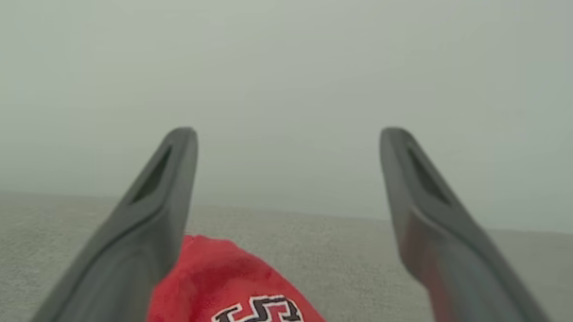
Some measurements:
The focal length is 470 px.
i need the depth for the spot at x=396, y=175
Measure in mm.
93 mm.

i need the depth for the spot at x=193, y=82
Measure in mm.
651 mm.

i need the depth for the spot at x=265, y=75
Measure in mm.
629 mm.

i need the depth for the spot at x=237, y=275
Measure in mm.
290 mm.

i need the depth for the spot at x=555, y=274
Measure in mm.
393 mm.

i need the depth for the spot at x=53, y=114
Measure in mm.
712 mm.

